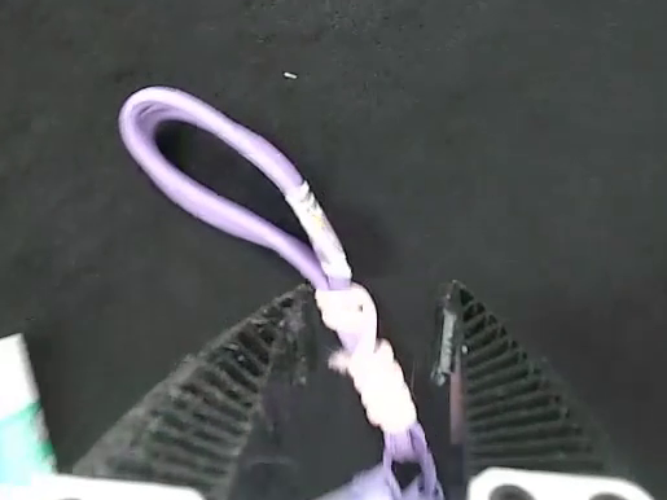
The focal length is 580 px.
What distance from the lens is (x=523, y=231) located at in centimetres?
20.1

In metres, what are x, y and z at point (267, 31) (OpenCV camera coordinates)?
(-0.022, -0.074, 0.198)

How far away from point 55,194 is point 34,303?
1.40 inches

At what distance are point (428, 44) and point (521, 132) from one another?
0.045 metres

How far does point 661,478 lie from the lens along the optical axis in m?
0.202

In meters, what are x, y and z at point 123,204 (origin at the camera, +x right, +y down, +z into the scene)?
(-0.069, -0.015, 0.198)

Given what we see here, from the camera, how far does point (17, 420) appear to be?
19.0 cm

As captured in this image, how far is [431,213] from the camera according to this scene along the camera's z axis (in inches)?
7.86

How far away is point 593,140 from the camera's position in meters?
0.202

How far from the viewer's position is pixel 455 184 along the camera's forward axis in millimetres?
200

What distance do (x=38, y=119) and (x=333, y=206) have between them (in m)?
0.099

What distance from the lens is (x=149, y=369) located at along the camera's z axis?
19.7cm

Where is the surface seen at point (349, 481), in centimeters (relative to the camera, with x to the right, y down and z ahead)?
(0.5, 7.8, 20.1)

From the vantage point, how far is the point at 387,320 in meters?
0.201

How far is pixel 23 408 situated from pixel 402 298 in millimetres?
125

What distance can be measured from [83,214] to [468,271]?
130 mm

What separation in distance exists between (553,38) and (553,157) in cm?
4.2

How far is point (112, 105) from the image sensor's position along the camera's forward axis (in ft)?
0.648
